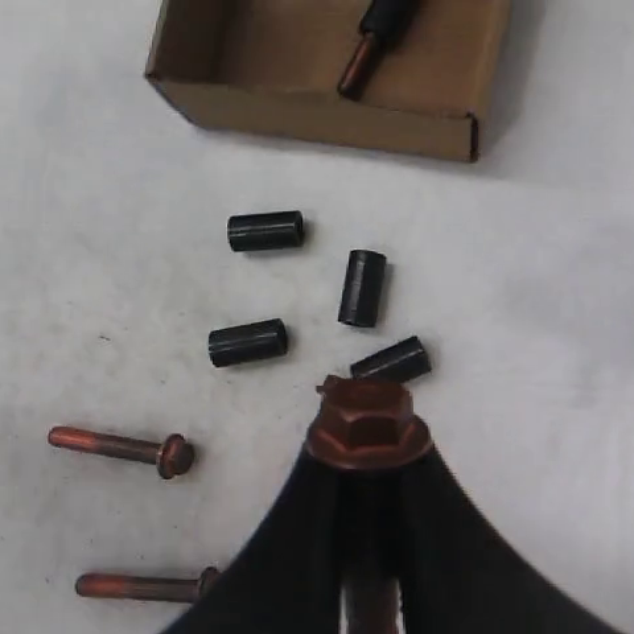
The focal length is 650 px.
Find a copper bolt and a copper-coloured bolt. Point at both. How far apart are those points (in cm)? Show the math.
Copper bolt: pixel (173, 456), depth ≈ 29.1 cm
Copper-coloured bolt: pixel (366, 428), depth ≈ 10.0 cm
Gap across the image ≈ 10.0 cm
Depth gap = 29.1 - 10.0 = 19.1 cm
Distance = sqrt(gap across the image^2 + depth gap^2) = sqrt(10.0^2 + 19.1^2) = 21.6 cm
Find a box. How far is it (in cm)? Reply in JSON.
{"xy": [238, 65], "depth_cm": 32.4}
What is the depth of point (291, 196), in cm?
31.3
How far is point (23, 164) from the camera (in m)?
0.337
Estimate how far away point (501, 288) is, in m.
0.293
